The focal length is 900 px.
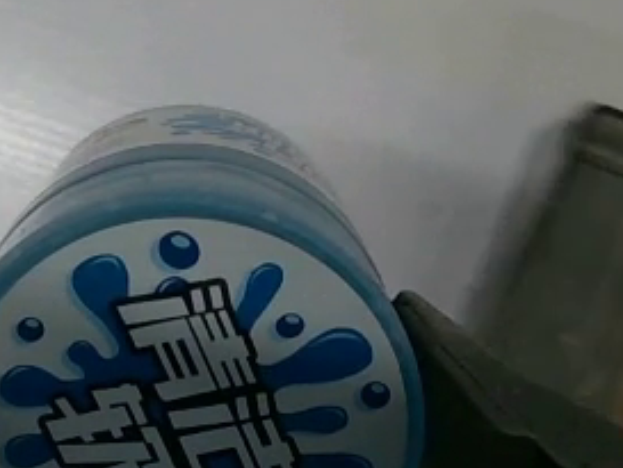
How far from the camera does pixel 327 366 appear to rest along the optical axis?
0.116m

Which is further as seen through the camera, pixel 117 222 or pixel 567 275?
pixel 567 275

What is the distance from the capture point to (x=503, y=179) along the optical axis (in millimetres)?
366

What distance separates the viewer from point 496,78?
36.2 centimetres

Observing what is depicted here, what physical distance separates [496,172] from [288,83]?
9.0 centimetres

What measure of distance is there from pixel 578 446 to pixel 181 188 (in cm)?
5.2

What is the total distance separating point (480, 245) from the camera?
0.367 m

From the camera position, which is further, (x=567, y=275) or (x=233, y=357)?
(x=567, y=275)

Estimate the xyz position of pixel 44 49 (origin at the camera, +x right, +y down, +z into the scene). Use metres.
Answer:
(-0.106, -0.073, 0.343)

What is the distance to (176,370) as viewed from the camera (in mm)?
114

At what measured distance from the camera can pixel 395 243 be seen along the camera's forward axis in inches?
14.32

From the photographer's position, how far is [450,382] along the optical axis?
107mm

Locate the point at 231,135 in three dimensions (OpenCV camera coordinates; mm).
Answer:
(-13, -15, 140)

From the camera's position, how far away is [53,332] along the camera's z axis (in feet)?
0.361

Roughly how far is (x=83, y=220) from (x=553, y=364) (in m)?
0.300

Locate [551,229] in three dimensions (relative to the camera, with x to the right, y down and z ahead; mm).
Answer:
(94, -2, 369)

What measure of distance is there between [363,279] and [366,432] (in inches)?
0.85

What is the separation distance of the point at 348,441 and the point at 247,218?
3.4 cm

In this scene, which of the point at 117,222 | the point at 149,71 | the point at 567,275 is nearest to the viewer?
the point at 117,222

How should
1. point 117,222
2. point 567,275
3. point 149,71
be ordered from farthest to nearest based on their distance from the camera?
point 567,275, point 149,71, point 117,222

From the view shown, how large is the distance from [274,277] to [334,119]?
0.825 ft

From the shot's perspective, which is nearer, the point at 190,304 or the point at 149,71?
the point at 190,304

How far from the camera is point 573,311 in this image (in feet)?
1.223
